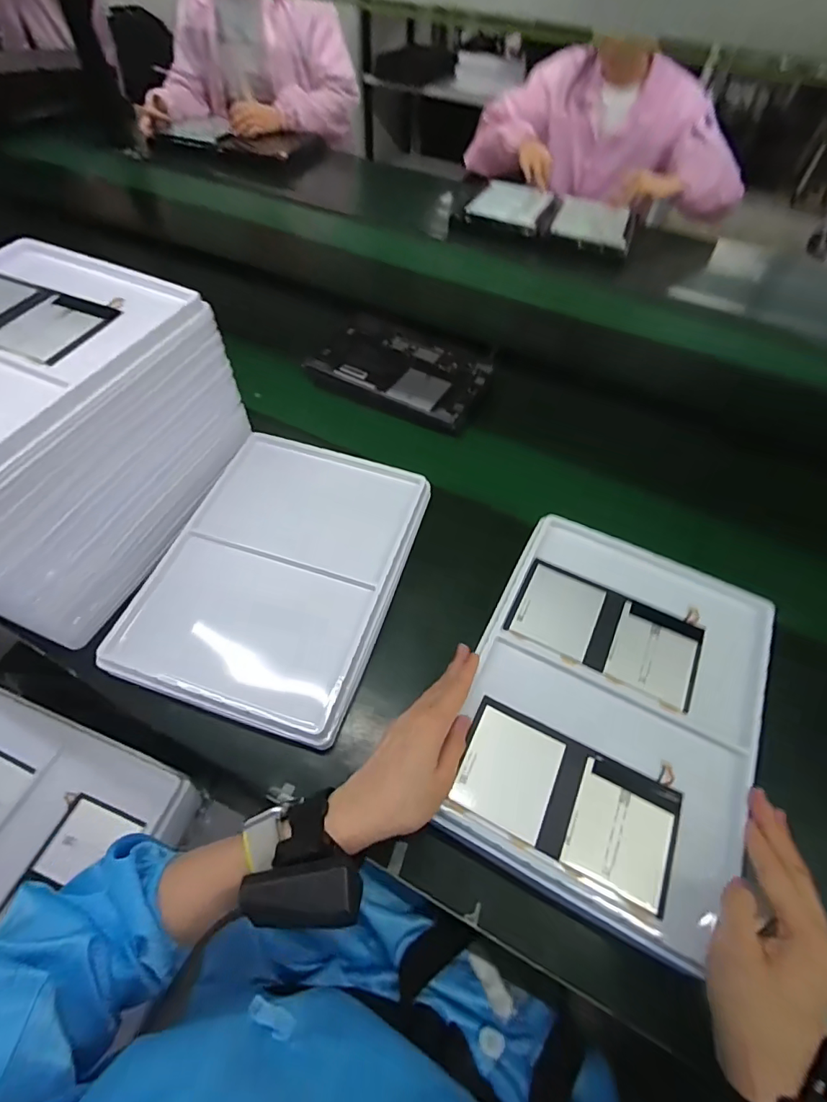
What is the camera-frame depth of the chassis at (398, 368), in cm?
72.6
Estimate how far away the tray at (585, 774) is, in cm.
42.8
